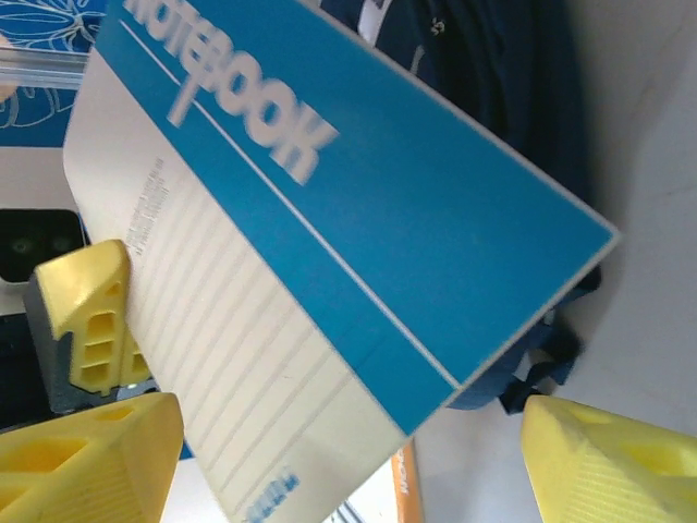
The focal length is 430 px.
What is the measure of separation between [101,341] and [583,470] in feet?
0.558

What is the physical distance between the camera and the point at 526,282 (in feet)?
0.278

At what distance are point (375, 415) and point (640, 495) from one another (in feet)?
0.181

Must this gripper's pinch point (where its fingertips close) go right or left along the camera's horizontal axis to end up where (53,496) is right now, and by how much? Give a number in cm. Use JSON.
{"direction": "left", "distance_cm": 4.0}

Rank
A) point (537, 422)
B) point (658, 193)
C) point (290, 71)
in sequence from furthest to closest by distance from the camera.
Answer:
point (658, 193)
point (290, 71)
point (537, 422)

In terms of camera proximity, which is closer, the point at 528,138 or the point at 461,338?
the point at 461,338

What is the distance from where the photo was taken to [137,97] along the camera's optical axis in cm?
15.7

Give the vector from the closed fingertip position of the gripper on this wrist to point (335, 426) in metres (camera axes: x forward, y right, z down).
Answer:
(0.015, -0.004, 0.008)

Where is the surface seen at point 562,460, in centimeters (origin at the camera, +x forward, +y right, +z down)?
(7.8, 4.0, 3.6)

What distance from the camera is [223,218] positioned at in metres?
0.130

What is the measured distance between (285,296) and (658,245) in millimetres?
182

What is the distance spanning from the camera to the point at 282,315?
118mm

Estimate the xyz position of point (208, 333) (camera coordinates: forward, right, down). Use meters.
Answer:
(0.136, -0.044, 0.023)

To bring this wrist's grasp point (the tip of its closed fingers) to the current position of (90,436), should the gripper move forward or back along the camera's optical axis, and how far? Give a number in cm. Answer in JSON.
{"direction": "back", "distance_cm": 2.3}

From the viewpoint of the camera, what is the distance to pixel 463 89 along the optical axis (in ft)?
0.763

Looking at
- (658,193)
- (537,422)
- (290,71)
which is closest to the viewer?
(537,422)

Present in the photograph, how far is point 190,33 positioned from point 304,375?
116 millimetres

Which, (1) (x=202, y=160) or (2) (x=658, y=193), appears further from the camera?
(2) (x=658, y=193)

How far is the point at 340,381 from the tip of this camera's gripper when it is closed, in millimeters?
14

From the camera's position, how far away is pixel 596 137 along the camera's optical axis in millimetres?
224

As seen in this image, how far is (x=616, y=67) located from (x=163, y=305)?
0.777 feet

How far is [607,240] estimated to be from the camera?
7.8 centimetres

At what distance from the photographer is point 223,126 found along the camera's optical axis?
0.130 meters

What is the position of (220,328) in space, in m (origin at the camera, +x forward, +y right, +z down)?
(0.133, -0.039, 0.021)

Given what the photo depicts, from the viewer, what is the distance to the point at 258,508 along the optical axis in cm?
12.4

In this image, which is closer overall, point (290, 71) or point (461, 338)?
point (461, 338)

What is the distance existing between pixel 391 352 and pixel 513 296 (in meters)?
0.030
